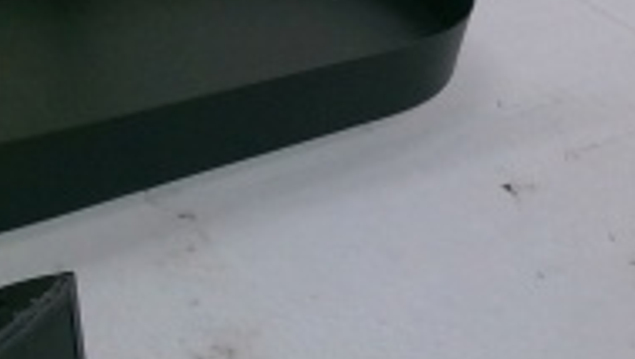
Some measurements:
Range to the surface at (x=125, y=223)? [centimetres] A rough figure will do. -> 21 cm.
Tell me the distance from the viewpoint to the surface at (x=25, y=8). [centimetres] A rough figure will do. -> 31 cm.
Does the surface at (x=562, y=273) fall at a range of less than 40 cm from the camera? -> Yes.
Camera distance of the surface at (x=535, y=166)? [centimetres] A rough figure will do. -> 28 cm.
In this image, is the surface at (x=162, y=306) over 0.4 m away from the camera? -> No.
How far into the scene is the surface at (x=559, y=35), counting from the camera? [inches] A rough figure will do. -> 15 in.
